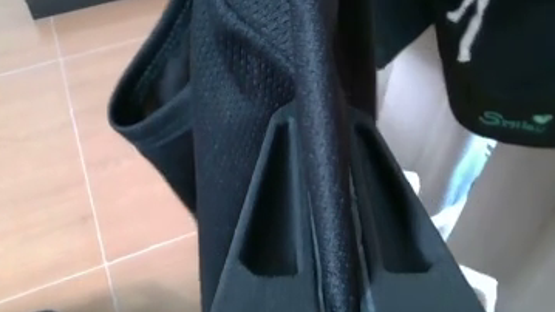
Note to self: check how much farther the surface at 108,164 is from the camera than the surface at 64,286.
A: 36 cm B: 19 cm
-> B: 19 cm
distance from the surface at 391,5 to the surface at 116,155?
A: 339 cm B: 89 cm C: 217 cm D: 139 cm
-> B: 89 cm
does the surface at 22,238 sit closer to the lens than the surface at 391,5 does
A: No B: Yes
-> A: No
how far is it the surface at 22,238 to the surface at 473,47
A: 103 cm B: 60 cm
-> A: 103 cm
